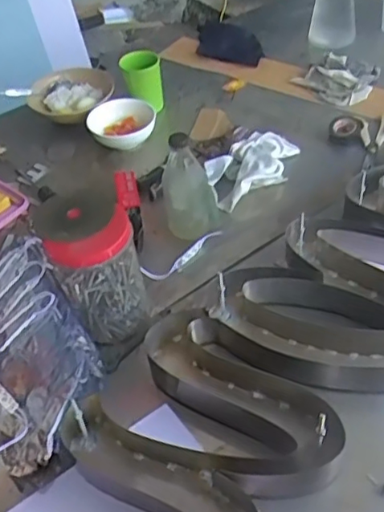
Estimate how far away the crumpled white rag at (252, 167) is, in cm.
99.7
